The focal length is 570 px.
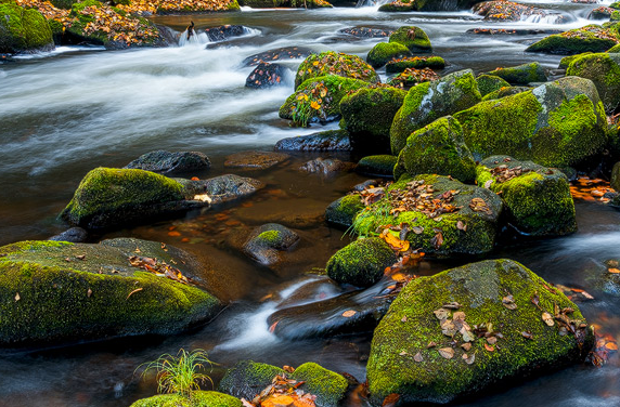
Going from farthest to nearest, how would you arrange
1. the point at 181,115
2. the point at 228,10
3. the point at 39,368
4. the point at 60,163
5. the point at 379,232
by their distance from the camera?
1. the point at 228,10
2. the point at 181,115
3. the point at 60,163
4. the point at 379,232
5. the point at 39,368

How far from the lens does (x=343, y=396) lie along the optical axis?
4239mm

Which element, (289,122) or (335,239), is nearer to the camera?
(335,239)

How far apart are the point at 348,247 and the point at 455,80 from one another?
4052mm

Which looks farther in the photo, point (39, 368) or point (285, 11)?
point (285, 11)

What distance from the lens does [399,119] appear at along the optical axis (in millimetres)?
8527

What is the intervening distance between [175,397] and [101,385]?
1.09 metres

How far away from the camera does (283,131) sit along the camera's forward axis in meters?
10.8

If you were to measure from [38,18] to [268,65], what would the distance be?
285 inches

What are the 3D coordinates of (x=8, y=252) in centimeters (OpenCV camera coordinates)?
(-272, 45, 540)

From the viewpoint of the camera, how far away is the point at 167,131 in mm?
11302

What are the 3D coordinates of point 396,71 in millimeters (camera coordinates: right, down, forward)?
(2041, -3086, 13225)

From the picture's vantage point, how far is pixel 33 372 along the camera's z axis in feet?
15.5

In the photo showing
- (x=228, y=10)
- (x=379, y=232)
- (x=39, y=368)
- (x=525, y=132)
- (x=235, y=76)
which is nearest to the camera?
(x=39, y=368)

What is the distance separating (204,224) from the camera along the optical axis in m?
7.27

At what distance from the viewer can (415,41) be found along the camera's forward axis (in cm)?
1530

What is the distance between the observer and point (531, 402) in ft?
13.4

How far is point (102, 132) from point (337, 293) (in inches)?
293

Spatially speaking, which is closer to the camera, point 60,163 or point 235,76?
point 60,163

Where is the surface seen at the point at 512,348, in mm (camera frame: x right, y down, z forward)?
(1519, 1084, 4151)

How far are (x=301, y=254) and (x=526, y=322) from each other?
9.28 feet

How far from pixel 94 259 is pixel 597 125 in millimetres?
6698

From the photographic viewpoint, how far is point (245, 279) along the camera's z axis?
6072mm
